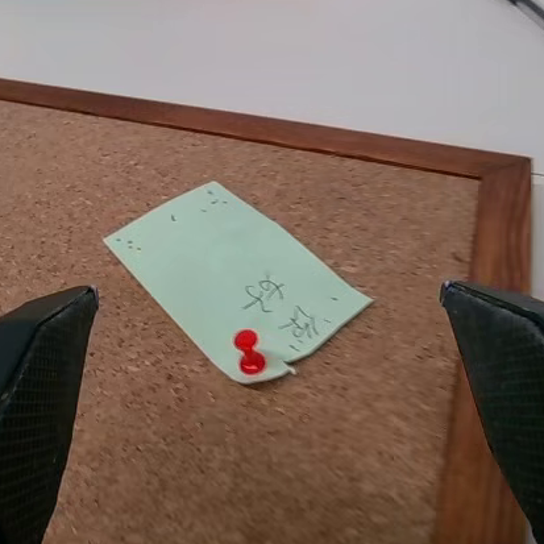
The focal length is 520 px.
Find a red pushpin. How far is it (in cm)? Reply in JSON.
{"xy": [250, 352], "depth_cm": 15.0}
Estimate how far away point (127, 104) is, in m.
0.256
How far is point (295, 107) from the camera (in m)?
0.265
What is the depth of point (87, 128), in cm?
24.7
